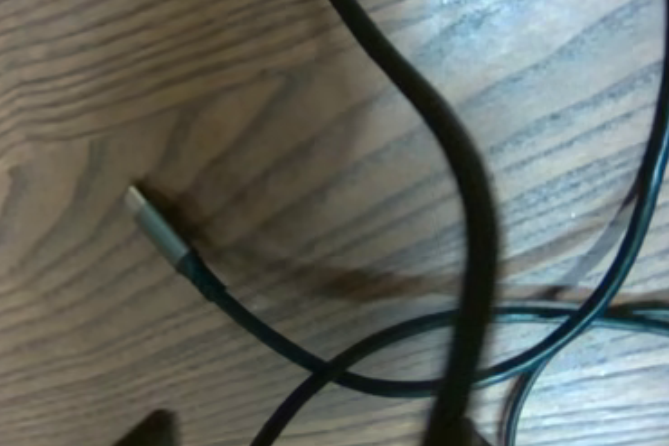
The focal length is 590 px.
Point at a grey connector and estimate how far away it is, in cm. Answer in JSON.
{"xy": [152, 223], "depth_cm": 18.4}
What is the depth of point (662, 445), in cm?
20.2
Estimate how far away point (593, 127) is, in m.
0.16
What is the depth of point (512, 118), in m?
0.16
